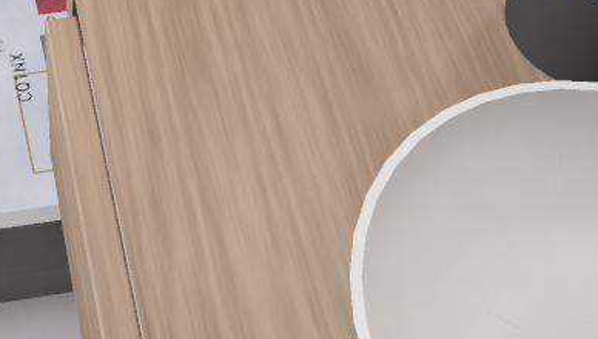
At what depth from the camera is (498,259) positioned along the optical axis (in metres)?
0.340

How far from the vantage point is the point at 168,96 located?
1.183 feet

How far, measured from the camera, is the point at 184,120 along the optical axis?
14.02 inches

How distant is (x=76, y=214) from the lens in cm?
36.7

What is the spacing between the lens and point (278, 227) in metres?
0.340

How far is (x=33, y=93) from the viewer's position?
77.3cm

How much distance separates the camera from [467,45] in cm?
39.2
